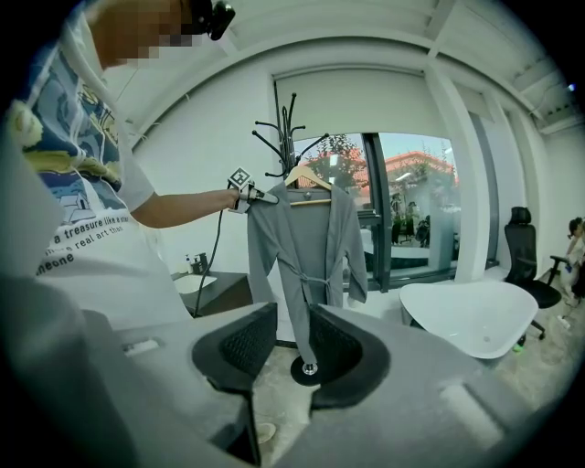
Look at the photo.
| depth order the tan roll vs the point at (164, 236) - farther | No tan roll visible |
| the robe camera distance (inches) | 22 |
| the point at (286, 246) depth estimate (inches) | 20 |
